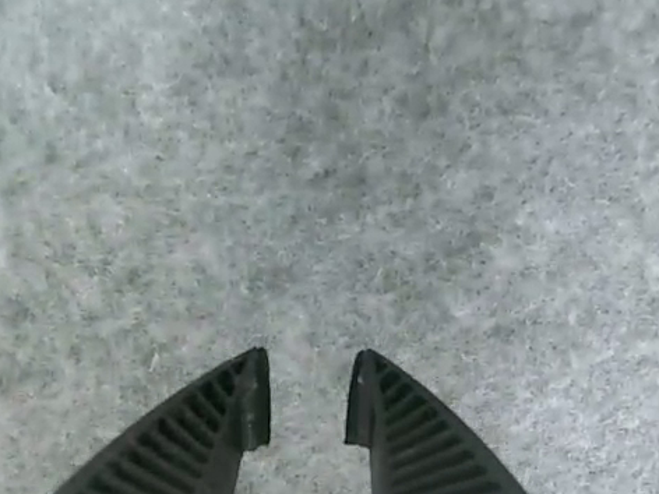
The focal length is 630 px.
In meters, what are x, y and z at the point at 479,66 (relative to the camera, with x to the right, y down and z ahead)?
(0.037, -0.045, 0.159)

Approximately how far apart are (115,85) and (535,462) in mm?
149

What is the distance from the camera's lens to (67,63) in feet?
0.500

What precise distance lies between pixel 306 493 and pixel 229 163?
3.65 inches

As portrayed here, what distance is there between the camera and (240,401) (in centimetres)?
11.3

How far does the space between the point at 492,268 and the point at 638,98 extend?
5.6 cm

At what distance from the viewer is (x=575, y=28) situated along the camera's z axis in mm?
159

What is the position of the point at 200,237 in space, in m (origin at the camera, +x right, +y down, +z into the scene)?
(-0.033, -0.002, 0.161)

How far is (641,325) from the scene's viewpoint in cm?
17.2

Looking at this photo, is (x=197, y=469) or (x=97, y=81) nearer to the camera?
(x=197, y=469)

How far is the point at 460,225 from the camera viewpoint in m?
0.165

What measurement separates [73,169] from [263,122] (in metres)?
0.049

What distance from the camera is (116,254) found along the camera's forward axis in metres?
0.161

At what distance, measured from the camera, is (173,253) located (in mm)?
161

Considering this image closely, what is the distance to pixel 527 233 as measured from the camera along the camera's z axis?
166mm

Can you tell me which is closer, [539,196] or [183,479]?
[183,479]

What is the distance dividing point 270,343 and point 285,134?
5.5 centimetres

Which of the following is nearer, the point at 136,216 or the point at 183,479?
the point at 183,479

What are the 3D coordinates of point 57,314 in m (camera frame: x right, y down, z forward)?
(-0.071, 0.018, 0.162)

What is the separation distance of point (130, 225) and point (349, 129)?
61 mm

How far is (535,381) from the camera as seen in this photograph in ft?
0.563
